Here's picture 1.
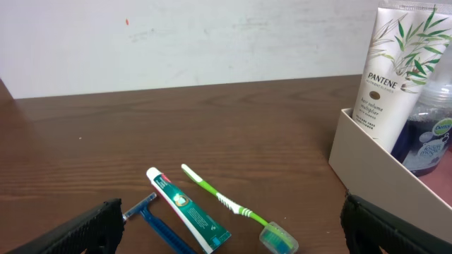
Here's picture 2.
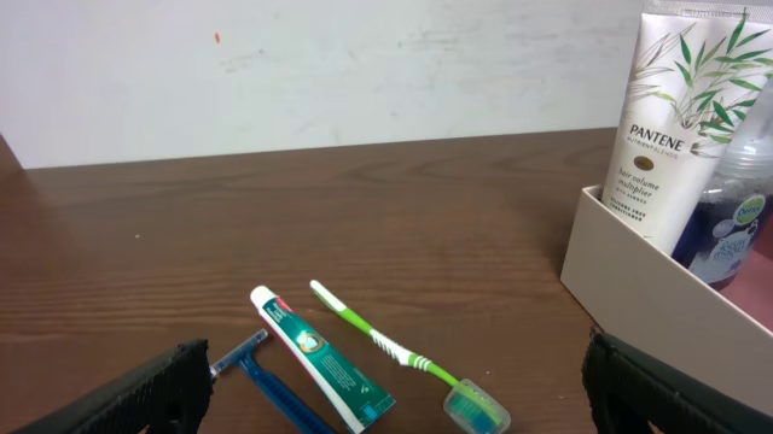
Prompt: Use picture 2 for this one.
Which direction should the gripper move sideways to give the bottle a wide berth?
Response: left

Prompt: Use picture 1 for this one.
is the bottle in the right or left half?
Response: right

